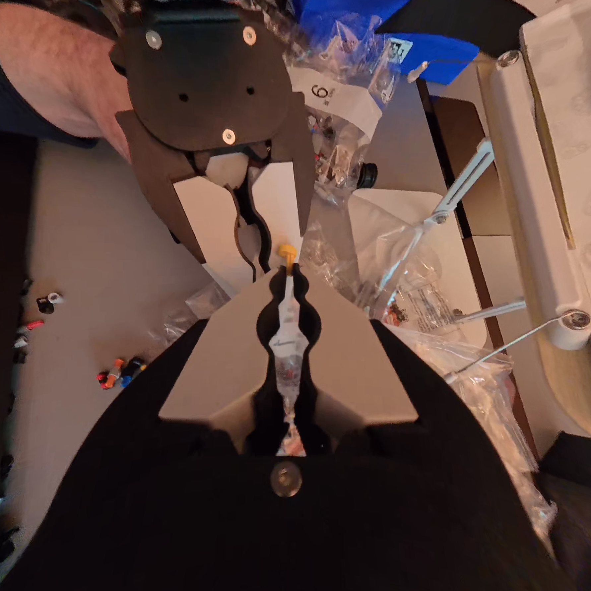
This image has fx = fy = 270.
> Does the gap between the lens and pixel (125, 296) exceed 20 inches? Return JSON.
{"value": false}
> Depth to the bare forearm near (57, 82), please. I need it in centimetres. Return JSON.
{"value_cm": 15.7}
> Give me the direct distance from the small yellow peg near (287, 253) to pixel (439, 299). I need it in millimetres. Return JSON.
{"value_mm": 234}
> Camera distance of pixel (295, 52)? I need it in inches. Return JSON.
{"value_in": 12.9}
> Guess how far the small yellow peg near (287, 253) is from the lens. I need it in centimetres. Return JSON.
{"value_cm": 14.9}
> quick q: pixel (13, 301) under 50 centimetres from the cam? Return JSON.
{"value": true}
